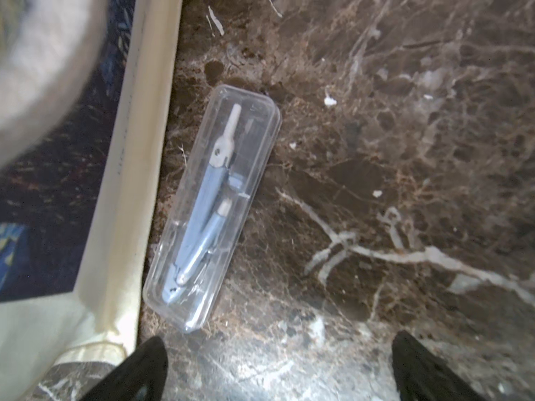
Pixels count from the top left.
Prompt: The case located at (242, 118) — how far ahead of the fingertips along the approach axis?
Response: 8.3 centimetres

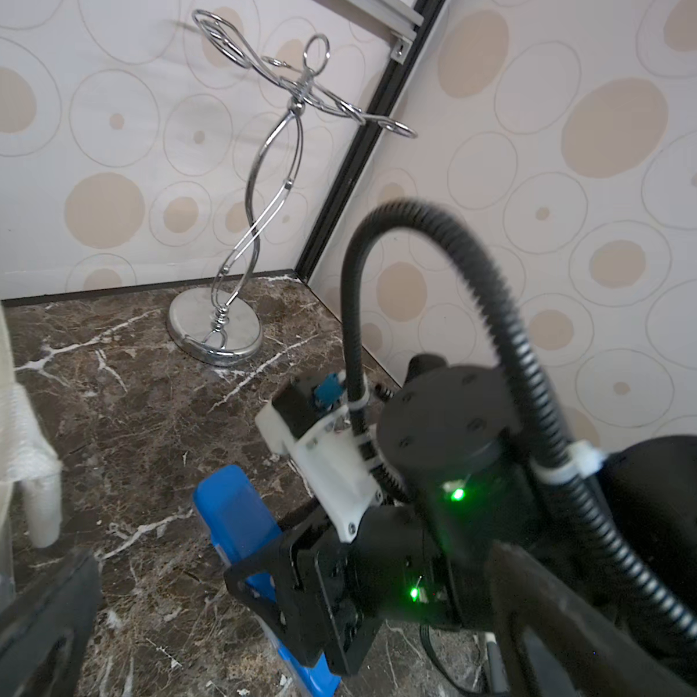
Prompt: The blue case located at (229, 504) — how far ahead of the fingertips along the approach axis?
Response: 15.0 centimetres

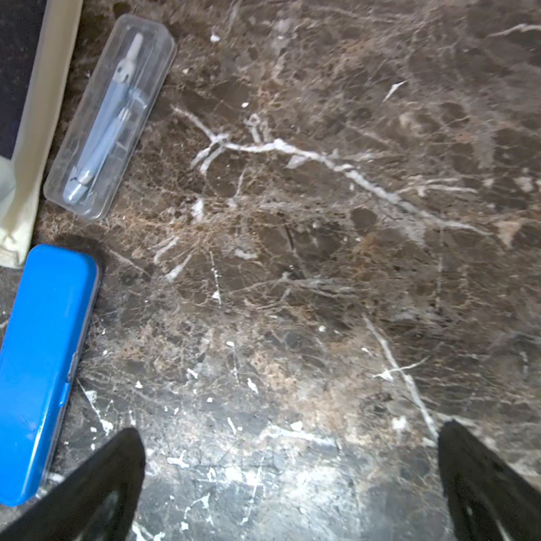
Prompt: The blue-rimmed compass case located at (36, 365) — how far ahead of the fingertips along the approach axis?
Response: 8.8 centimetres

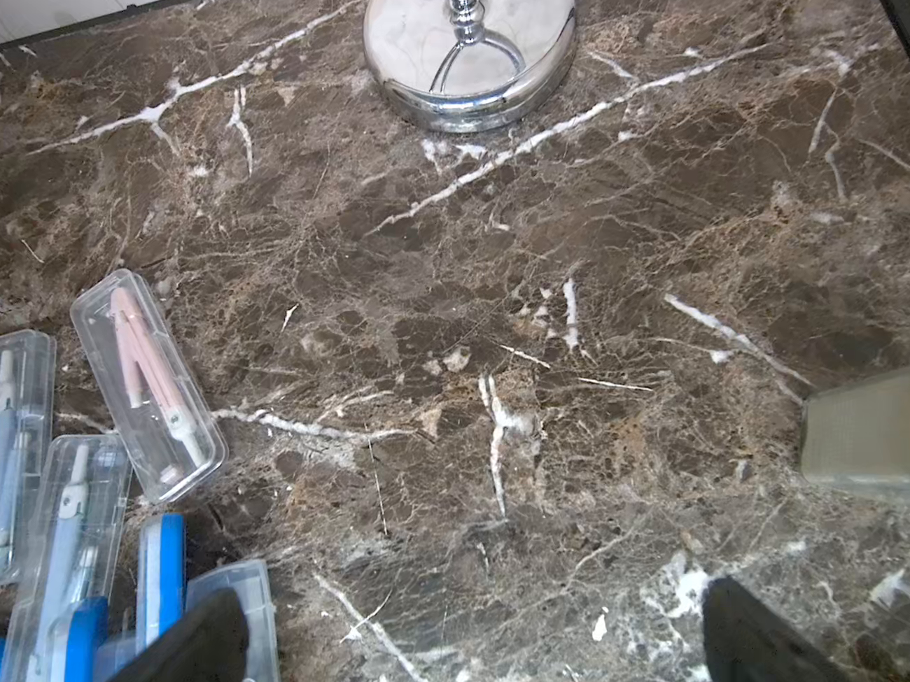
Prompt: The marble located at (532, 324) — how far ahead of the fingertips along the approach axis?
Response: 18.4 centimetres

